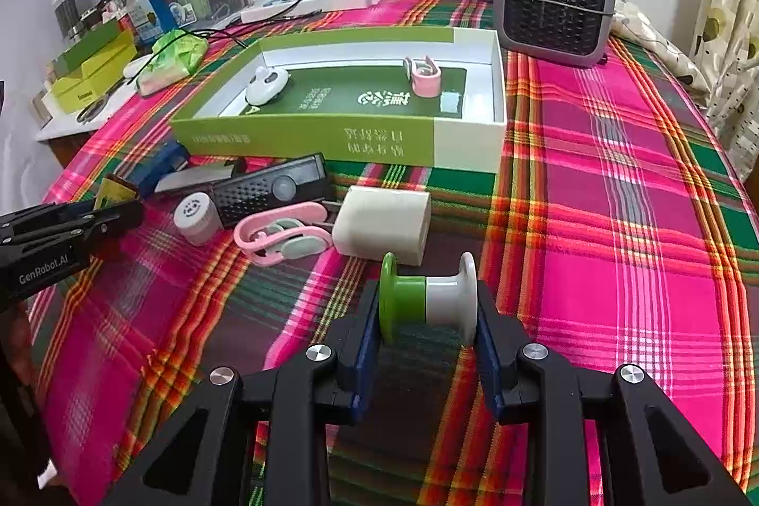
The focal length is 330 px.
Sorting by position in the frame with the lowest in the image listed first, which of the white charger block seen at (x=378, y=222) or the pink clip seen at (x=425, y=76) comes first?
1) the pink clip
2) the white charger block
2)
If a robot cleared objects in order of distance from the camera, farthest first, would the white charger block seen at (x=378, y=222) be cleared before the pink clip?
1) yes
2) no
2)
